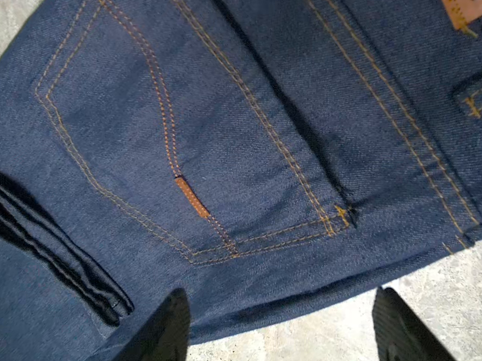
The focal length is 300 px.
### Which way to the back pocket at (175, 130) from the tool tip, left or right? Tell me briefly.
Hmm, left.

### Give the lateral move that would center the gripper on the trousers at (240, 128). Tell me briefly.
About 1.8 cm to the left.

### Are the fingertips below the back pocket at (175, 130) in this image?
Yes.

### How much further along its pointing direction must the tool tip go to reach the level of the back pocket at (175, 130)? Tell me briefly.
Close to 9.3 cm.

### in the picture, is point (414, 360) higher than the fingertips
No.

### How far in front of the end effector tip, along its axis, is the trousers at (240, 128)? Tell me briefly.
8.0 cm from the fingertips.

